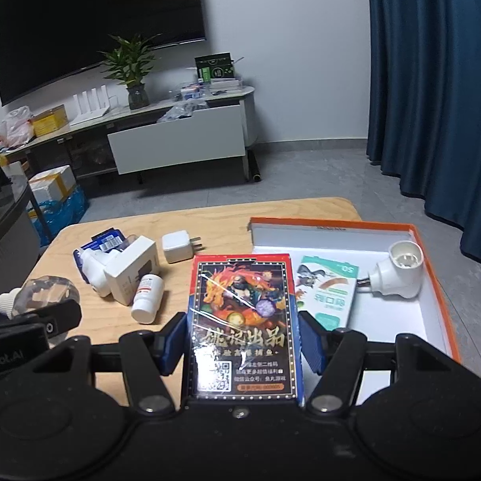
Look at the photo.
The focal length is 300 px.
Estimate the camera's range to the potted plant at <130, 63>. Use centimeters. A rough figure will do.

roughly 113 cm

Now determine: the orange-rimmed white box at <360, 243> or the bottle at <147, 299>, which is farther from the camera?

the orange-rimmed white box

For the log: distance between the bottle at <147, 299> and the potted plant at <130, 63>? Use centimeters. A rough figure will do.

roughly 132 cm

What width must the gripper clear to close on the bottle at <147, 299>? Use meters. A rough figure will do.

roughly 0.03 m

